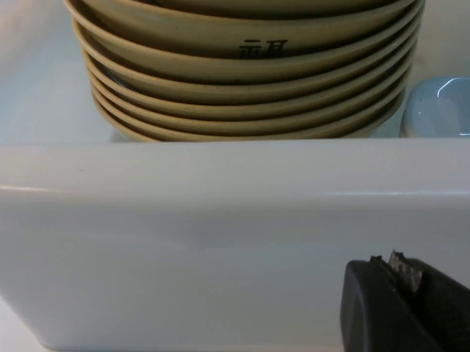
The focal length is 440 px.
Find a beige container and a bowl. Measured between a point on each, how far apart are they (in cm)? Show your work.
Beige container: at (162, 64), depth ≈ 20.6 cm
Bowl: at (173, 31), depth ≈ 19.2 cm
Difference in the image plane ≈ 1.3 cm
Depth difference = 20.6 − 19.2 = 1.4 cm
Distance = √(difference in the image plane² + depth difference²) = √(1.3² + 1.4²) = 1.9 cm
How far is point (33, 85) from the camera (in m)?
0.286
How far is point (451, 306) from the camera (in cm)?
9.2
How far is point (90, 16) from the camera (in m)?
0.211
